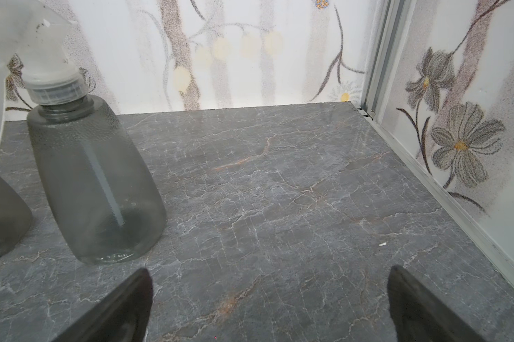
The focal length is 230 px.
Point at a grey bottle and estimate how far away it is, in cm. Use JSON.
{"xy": [100, 190], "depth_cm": 18.1}
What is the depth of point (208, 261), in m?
0.224
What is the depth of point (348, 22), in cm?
42.7
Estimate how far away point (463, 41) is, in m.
0.302
